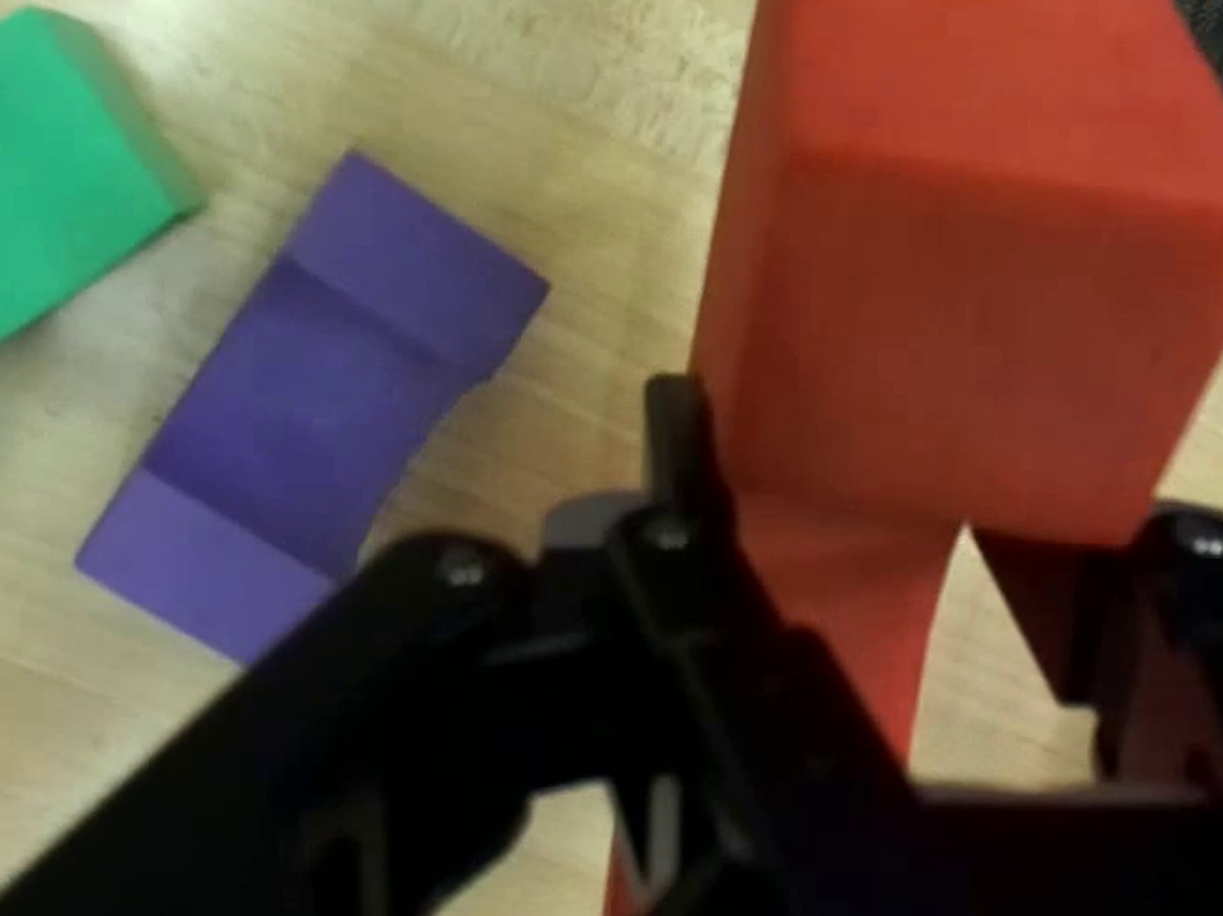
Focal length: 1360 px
1. To widen the gap between the red block at (994, 205) and the purple block at (391, 304) by nudging only the purple block at (391, 304), which side of the purple block at (391, 304) do you touch, left or right, in the camera's view?
Right.
2. Suppose a radar at the camera lens pinged once. Would the echo off the red block at (994, 205) arrive after the echo off the purple block at (391, 304)?
No.
3. After rotating the image a quarter turn to the left, would the red block at (994, 205) sit below or above the purple block at (391, 304)?
Above.
